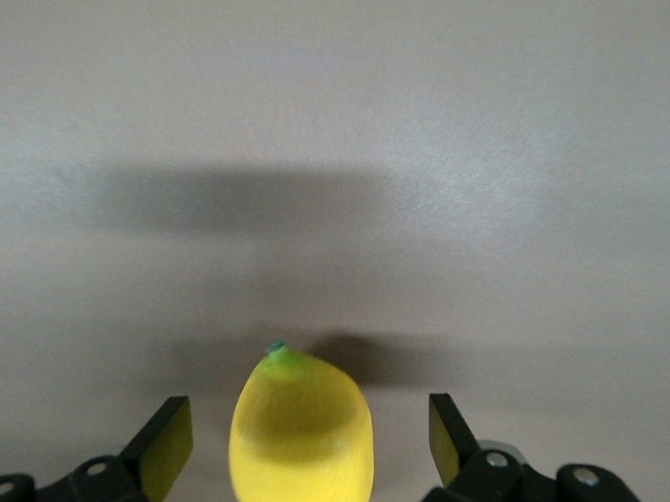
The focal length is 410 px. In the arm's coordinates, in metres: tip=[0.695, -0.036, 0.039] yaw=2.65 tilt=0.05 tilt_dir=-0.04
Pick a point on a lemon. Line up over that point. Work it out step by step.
Lemon: at (300, 429)
Going straight down, the gripper lands at: (310, 399)
Offset right in the image ≈ -0.003 m
Offset up in the image ≈ -0.005 m
Image right, in the arm's axes = (cos(yaw), sin(yaw)) = (cos(2.65), sin(2.65)) = (-0.882, 0.472)
Image up, in the arm's axes = (-sin(yaw), cos(yaw)) = (-0.472, -0.882)
Move = offset right × image right + offset up × image up = -0.003 × (-0.882, 0.472) + (-0.005) × (-0.472, -0.882) = (0.005, 0.003) m
Target = tip + move = (0.695, -0.036) + (0.005, 0.003) = (0.700, -0.033) m
Distance to move = √(0.005² + 0.003²) = 0.006 m
Lined up before moving (within 0.02 m)? 0.006 < 0.02, so yes
